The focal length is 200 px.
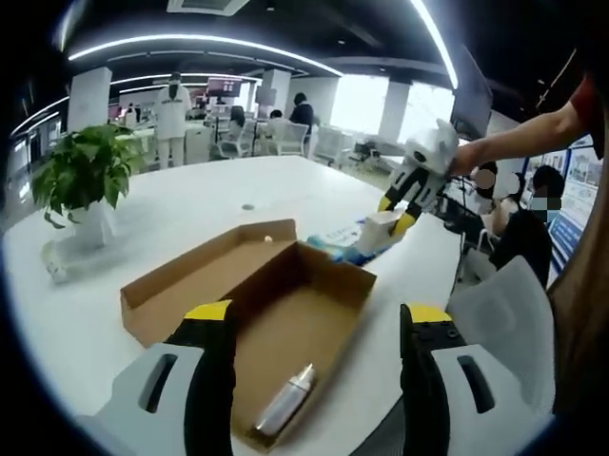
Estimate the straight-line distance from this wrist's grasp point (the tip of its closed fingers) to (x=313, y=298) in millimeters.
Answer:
242

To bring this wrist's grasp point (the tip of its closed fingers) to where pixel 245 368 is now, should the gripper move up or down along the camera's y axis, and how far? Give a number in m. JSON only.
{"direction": "down", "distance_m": 0.152}

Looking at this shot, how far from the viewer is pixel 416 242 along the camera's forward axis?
1.952 ft

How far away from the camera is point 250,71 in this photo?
5.026m

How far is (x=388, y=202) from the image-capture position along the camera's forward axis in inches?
12.79

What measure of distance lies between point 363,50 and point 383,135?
230.2 centimetres

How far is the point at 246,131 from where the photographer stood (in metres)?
2.783

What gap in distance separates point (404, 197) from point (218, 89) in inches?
137.18

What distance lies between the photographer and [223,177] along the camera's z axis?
2.629ft

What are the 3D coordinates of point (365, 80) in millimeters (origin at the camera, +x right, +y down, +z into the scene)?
(1439, -3838, 4410)

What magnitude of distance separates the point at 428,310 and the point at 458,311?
0.370 meters

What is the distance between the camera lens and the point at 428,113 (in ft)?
12.405

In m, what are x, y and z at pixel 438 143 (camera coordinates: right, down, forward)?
(0.177, -0.109, 0.232)

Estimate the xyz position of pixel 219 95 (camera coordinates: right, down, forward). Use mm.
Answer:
(-1547, -2061, 2591)

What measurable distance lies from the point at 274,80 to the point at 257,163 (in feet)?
19.749

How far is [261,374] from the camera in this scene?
20.6 centimetres

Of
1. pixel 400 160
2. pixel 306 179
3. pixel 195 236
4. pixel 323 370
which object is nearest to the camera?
pixel 323 370

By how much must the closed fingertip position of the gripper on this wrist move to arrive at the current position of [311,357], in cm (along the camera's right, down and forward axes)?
(0.0, 15.0, 12.0)

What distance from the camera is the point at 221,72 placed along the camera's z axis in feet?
14.510

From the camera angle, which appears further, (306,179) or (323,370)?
(306,179)

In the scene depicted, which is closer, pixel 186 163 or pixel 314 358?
pixel 314 358

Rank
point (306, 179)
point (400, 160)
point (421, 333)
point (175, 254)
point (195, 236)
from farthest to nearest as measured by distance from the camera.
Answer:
point (400, 160), point (306, 179), point (195, 236), point (175, 254), point (421, 333)

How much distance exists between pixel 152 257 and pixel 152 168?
9.328 ft

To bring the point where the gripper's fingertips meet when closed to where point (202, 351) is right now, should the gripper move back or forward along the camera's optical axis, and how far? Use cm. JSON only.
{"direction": "back", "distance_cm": 6.8}

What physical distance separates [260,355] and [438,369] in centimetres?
26.2

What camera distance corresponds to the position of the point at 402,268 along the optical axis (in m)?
0.469
